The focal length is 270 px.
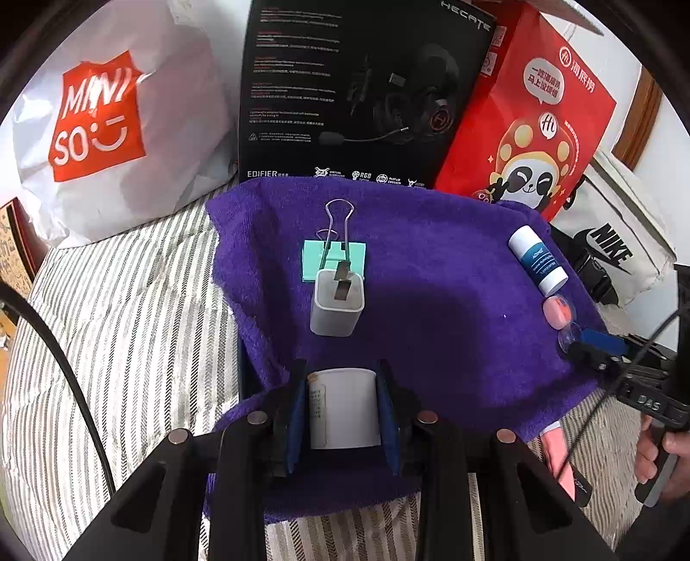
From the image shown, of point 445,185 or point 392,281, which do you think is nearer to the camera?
point 392,281

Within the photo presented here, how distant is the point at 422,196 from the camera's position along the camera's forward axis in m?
0.217

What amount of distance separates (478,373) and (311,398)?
0.386 feet

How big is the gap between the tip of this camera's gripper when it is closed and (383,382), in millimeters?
36

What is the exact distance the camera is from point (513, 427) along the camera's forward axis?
135 mm

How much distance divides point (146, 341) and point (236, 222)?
0.312 ft

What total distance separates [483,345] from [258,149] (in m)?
0.246

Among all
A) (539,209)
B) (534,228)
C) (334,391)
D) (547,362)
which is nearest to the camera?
(334,391)

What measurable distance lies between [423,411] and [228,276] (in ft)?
0.349

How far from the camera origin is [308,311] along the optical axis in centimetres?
16.0

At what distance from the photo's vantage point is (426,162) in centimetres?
24.0

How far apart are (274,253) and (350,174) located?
129 millimetres

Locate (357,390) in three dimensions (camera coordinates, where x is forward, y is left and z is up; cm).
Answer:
(10.1, -0.7, -3.6)

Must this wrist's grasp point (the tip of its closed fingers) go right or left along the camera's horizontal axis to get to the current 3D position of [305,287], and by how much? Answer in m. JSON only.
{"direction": "left", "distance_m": 0.022}

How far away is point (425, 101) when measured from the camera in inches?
7.18

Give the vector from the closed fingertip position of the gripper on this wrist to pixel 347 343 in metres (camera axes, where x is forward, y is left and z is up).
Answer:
(0.022, -0.004, 0.009)

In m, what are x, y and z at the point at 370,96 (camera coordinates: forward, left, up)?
(0.177, -0.026, 0.174)

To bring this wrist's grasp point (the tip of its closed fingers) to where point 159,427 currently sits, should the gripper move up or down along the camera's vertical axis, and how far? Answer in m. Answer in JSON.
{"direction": "down", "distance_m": 0.034}

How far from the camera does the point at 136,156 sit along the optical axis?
4.58 inches

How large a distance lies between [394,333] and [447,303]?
5.5 centimetres

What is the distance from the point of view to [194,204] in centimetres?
20.9

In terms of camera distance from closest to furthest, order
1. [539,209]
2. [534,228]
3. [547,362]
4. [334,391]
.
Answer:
1. [334,391]
2. [547,362]
3. [534,228]
4. [539,209]

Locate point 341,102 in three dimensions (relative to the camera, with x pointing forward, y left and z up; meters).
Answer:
(0.179, -0.001, 0.167)

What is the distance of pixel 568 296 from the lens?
216 millimetres

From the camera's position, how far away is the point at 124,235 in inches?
6.84

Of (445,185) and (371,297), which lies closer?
(371,297)

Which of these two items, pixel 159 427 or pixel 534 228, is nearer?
pixel 159 427
